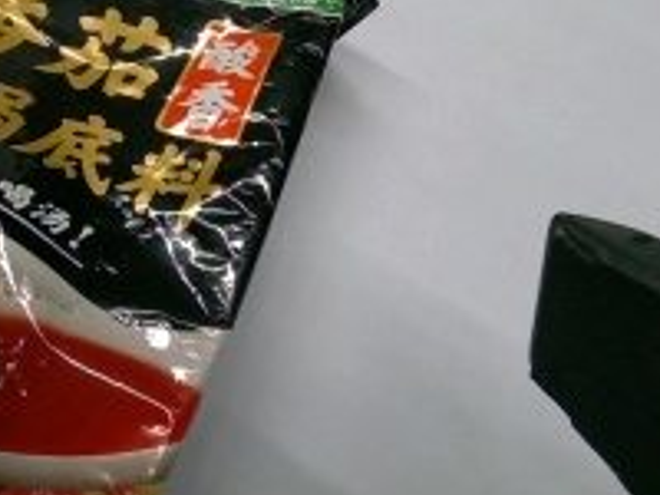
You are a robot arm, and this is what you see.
Operator: What's the distance from my viewpoint to the spot at pixel (447, 202)? Answer in cm.
Robot: 17.7 cm
Operator: how far the spot at pixel (100, 367) from the spot at pixel (532, 232)
Answer in cm.
Robot: 11.3 cm
Operator: Depth to the spot at pixel (315, 120), please. Answer in cm.
Robot: 17.9 cm
Operator: the spot at pixel (532, 232) or the spot at pixel (100, 367) nearer to camera
Robot: the spot at pixel (100, 367)
Operator: Judging from the image, how far is the spot at pixel (305, 249) from the spot at pixel (301, 391)? Answer in cm.
Robot: 3.2 cm
